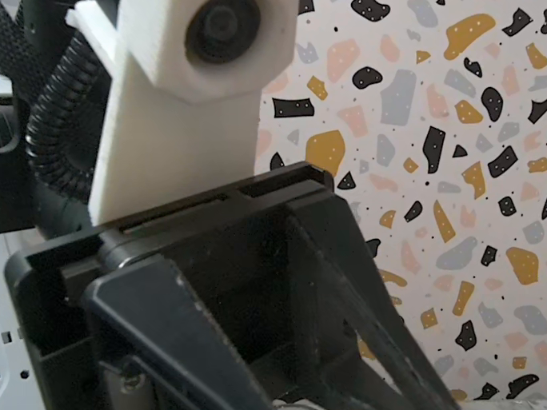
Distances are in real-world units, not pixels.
The Euclidean distance from pixel column 77, row 237 to pixel column 518, row 355 measures 76.1 cm.
Pixel column 77, row 237 appears at a camera distance of 15.6 cm.
The distance from the camera to pixel column 136, row 258 comes out to 14.3 cm.
Along the camera's viewing axis, pixel column 534, row 356 is 75.5 cm out.
Seen from the camera, of pixel column 383, row 316 and pixel column 311, row 297 the further one is pixel column 311, row 297.
From where the picture was taken, pixel column 476, row 380 is about 77.0 cm away.
The straight-line distance between pixel column 136, row 258 and pixel column 476, row 380 is 75.1 cm.
